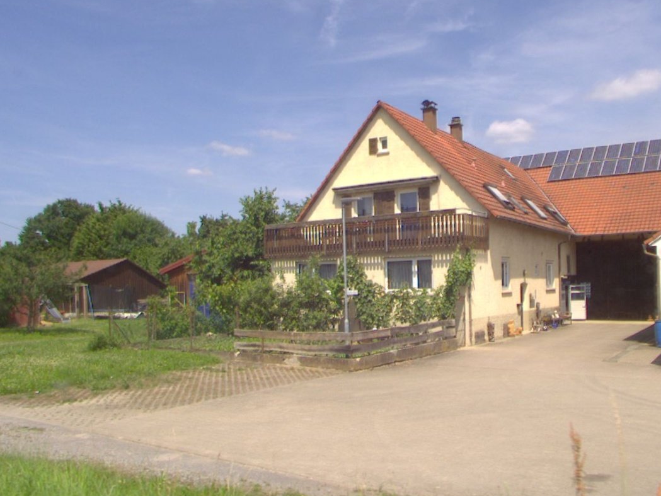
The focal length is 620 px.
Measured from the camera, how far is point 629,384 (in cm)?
1324

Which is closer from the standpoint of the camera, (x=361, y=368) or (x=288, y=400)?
(x=288, y=400)

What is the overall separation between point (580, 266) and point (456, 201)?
1422 centimetres

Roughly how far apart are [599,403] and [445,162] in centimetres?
1455

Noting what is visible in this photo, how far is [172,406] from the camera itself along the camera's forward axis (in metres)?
10.8

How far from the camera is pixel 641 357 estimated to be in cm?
1847

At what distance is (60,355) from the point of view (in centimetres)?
1774

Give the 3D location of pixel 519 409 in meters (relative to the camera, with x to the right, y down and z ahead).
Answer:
(3.27, 2.68, 10.34)

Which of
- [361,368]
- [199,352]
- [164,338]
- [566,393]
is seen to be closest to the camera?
[566,393]

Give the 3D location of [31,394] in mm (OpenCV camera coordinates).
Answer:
(-5708, 2712, 12113)

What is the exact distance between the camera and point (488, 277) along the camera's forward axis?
75.3ft

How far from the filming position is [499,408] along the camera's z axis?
34.0ft

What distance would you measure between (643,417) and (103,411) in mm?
8971

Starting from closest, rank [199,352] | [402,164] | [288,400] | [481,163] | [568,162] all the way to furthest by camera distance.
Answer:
[288,400]
[199,352]
[402,164]
[481,163]
[568,162]

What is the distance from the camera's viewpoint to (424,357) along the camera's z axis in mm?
18406

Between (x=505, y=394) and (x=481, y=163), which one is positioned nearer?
(x=505, y=394)

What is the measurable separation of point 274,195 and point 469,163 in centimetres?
1066

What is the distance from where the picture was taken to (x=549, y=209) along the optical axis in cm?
3225

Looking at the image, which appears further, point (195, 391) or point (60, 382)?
point (60, 382)

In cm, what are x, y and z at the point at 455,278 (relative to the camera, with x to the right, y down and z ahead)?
(419, 98, 2038)

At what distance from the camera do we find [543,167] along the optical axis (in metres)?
39.9

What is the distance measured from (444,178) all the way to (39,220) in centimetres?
6372

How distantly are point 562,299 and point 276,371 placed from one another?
68.0 ft
